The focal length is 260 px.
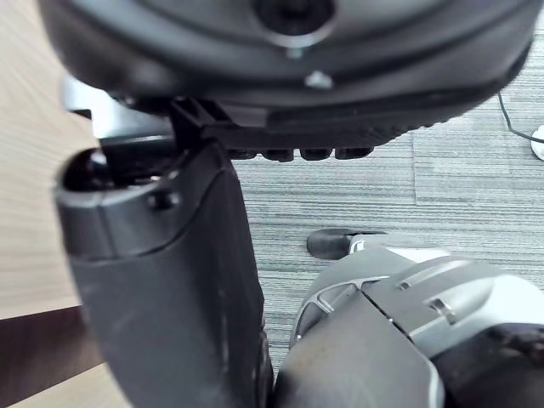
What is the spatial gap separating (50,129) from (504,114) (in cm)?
84.3

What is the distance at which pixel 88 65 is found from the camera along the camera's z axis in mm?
45

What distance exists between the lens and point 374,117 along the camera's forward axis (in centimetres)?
6.0

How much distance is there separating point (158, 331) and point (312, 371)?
4.4 centimetres

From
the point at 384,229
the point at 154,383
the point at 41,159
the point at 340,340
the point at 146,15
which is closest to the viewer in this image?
the point at 146,15

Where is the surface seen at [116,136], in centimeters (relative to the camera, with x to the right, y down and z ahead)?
(-3.3, -1.5, 5.3)

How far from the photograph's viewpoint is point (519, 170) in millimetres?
565

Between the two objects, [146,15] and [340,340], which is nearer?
[146,15]

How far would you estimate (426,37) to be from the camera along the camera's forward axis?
0.04 meters

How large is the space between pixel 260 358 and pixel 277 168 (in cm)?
55.9

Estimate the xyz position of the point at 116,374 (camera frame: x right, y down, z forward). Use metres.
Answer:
(-0.036, 0.037, 0.057)

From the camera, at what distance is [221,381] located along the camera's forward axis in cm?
6.0

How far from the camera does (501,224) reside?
0.55 meters

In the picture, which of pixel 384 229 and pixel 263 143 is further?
pixel 384 229

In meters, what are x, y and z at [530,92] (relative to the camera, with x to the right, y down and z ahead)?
(0.592, -0.272, 0.593)

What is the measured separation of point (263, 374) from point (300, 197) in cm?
53.0

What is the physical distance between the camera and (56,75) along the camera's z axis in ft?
0.96

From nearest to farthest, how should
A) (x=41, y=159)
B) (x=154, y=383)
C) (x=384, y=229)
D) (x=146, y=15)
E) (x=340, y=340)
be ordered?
(x=146, y=15), (x=154, y=383), (x=340, y=340), (x=41, y=159), (x=384, y=229)

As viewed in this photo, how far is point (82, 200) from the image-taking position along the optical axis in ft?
0.14

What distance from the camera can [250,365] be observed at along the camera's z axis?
0.07 m

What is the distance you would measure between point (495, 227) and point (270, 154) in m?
0.65

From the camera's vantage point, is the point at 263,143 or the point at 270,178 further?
the point at 270,178

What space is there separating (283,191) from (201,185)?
0.56 meters
